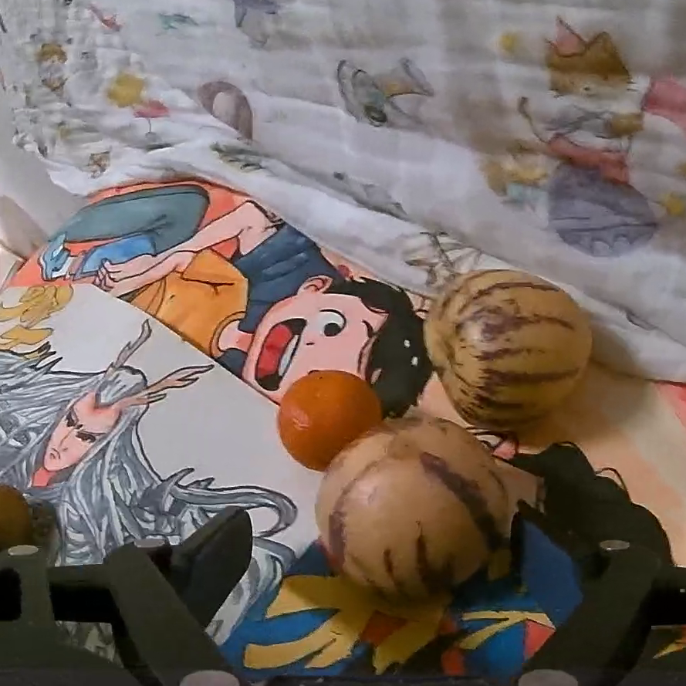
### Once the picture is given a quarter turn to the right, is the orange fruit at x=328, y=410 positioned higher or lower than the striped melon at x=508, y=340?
higher

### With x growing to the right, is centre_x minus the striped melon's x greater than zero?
no

